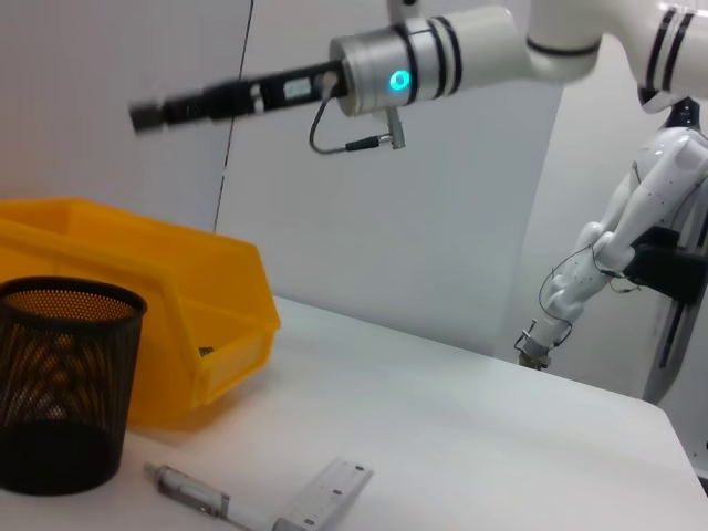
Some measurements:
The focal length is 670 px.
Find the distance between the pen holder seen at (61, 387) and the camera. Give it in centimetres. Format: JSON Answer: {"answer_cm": 36.4}
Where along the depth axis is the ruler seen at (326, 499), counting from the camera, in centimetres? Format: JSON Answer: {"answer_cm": 42.1}
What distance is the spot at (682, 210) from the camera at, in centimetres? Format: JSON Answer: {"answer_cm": 195.3}
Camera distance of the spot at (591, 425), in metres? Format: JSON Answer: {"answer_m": 0.657}
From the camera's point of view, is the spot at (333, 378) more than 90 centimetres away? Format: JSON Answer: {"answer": false}
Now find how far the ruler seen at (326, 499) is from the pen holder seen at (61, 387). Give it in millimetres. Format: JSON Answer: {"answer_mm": 171}
